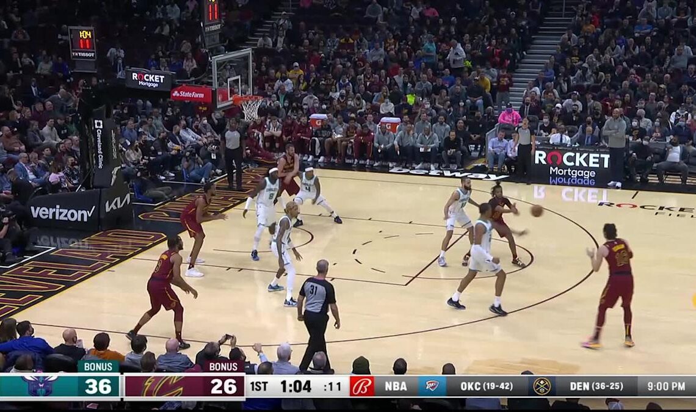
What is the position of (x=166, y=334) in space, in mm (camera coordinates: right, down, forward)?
(-2689, 1907, 15008)

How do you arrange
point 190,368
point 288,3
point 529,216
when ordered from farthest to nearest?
1. point 288,3
2. point 529,216
3. point 190,368

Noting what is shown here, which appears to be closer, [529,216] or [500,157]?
[529,216]

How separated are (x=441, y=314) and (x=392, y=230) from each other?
15.9ft

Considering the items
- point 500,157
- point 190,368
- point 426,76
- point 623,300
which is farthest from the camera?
point 426,76

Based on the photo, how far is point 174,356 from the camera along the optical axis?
12.1 m

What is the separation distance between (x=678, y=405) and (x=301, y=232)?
9.49 m

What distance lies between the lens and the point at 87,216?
2017 centimetres

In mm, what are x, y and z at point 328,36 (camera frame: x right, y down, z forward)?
(-664, -5683, 33938)

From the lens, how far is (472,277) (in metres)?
15.4

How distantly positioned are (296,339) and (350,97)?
15575 millimetres

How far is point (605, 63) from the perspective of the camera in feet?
94.6

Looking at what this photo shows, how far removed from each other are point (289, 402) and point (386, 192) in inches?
534

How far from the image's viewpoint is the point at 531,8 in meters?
33.0

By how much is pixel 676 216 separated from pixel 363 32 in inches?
596

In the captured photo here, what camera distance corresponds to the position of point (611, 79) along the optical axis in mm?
28594

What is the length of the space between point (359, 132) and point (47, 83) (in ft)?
34.3

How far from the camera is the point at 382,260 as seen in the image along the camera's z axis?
18.4 meters

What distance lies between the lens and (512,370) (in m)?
13.6

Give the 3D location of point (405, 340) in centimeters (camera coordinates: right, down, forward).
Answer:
(83, 195, 1466)

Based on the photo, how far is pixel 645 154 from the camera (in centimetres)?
2452

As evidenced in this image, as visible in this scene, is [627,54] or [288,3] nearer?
[627,54]

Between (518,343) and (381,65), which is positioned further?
(381,65)
